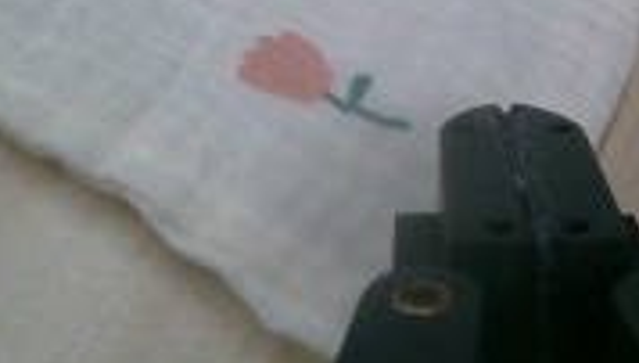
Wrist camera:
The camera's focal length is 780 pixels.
Work out how far the spot at (x=507, y=260) is from the camera's viewpoint. Report lengths in centimetres. Digits only.
7.6

Distance of the spot at (x=41, y=156) from camera < 6.7 cm? Yes or no?
No.

The spot at (x=568, y=141) and the spot at (x=145, y=332): which one is nearer to the camera?
spot at (x=568, y=141)

What depth would a depth sensor at the camera report for the spot at (x=84, y=253), in centimetres? Digits only.
11.9

The spot at (x=66, y=134) is how far from the camera, in centimetres? Digits only.
11.0

Tell me how far into the scene the spot at (x=202, y=5) sits, measured from the camera. Report lengths in centimetres. Digits only.
11.6

